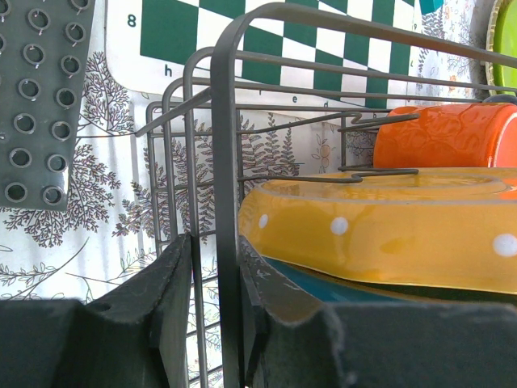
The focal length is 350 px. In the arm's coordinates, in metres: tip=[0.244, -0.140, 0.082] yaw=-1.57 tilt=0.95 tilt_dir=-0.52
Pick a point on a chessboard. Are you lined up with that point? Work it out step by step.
Chessboard: pixel (159, 30)
Spot straight below the gripper: (142, 219)
Offset right in the picture ~ 0.009 m
Offset up in the picture ~ 0.111 m
Picture right, in the arm's axes = (cos(yaw), sin(yaw)) = (cos(-1.57), sin(-1.57)) = (0.001, -1.000)
Picture up, in the arm's axes = (-sin(yaw), cos(yaw)) = (1.000, 0.001)
Move = offset right * picture right + offset up * picture up = 0.009 * (0.001, -1.000) + 0.111 * (1.000, 0.001) = (0.111, -0.009) m
Target = tip + move = (0.244, -0.140) + (0.111, -0.009) = (0.355, -0.149) m
Length of the move = sqrt(0.111**2 + (-0.009)**2) = 0.111 m
Lined up (within 0.02 m)? 0.111 >= 0.02, so no
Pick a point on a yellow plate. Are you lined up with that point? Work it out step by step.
Yellow plate: pixel (451, 228)
Spot straight below the gripper: (142, 219)
Offset right in the picture ~ 0.040 m
Offset up in the picture ~ 0.013 m (measured in the arm's xy plane; from this camera angle, the point appears below the landing spot)
Picture right, in the arm's axes = (cos(yaw), sin(yaw)) = (cos(-1.57), sin(-1.57)) = (0.001, -1.000)
Picture up, in the arm's axes = (-sin(yaw), cos(yaw)) = (1.000, 0.001)
Move = offset right * picture right + offset up * picture up = 0.040 * (0.001, -1.000) + 0.013 * (1.000, 0.001) = (0.013, -0.040) m
Target = tip + move = (0.244, -0.140) + (0.013, -0.040) = (0.257, -0.180) m
Length of the move = sqrt(0.013**2 + (-0.040)**2) = 0.042 m
Lined up (within 0.02 m)? 0.042 >= 0.02, so no
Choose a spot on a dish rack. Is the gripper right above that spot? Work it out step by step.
Dish rack: pixel (214, 99)
Spot straight below the gripper: (142, 219)
Offset right in the picture ~ -0.026 m (measured in the arm's xy plane; from this camera angle, the point appears right of the landing spot)
Offset up in the picture ~ 0.051 m
Picture right, in the arm's axes = (cos(yaw), sin(yaw)) = (cos(-1.57), sin(-1.57)) = (0.001, -1.000)
Picture up, in the arm's axes = (-sin(yaw), cos(yaw)) = (1.000, 0.001)
Move = offset right * picture right + offset up * picture up = -0.026 * (0.001, -1.000) + 0.051 * (1.000, 0.001) = (0.051, 0.026) m
Target = tip + move = (0.244, -0.140) + (0.051, 0.026) = (0.295, -0.114) m
Length of the move = sqrt(0.051**2 + 0.026**2) = 0.057 m
Lined up (within 0.02 m)? 0.057 >= 0.02, so no
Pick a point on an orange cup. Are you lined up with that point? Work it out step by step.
Orange cup: pixel (461, 135)
Spot straight below the gripper: (142, 219)
Offset right in the picture ~ 0.207 m
Offset up in the picture ~ 0.056 m
Picture right, in the arm's axes = (cos(yaw), sin(yaw)) = (cos(-1.57), sin(-1.57)) = (0.001, -1.000)
Picture up, in the arm's axes = (-sin(yaw), cos(yaw)) = (1.000, 0.001)
Move = offset right * picture right + offset up * picture up = 0.207 * (0.001, -1.000) + 0.056 * (1.000, 0.001) = (0.056, -0.207) m
Target = tip + move = (0.244, -0.140) + (0.056, -0.207) = (0.300, -0.347) m
Length of the move = sqrt(0.056**2 + (-0.207)**2) = 0.214 m
Lined up (within 0.02 m)? 0.214 >= 0.02, so no
